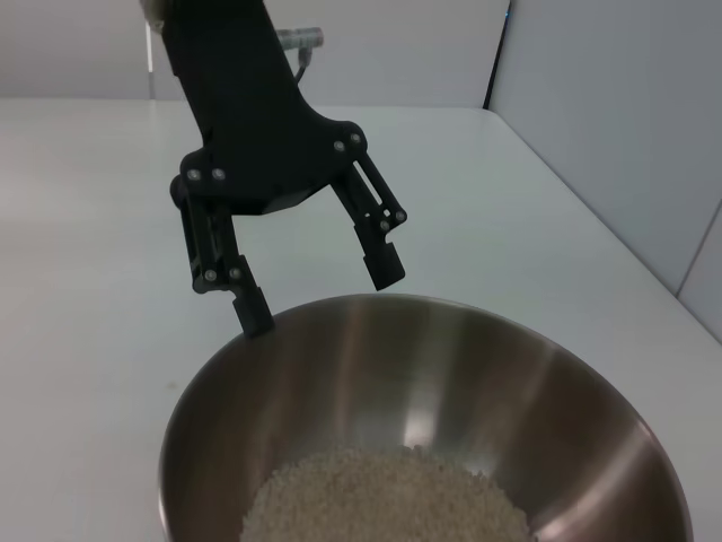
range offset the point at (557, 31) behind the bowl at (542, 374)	37.1 cm
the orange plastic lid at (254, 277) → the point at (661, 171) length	no orange plastic lid in view
